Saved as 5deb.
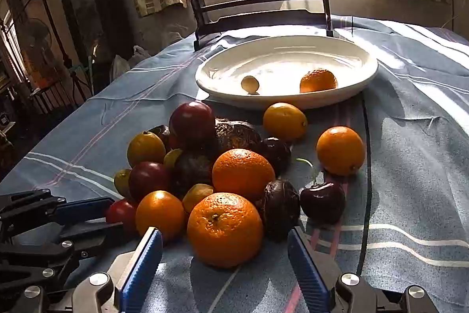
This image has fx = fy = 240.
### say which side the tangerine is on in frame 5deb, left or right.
right

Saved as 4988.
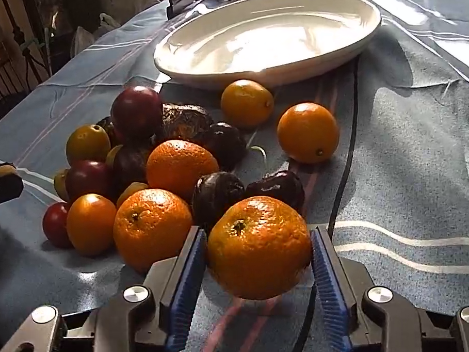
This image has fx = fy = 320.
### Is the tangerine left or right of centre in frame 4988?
right

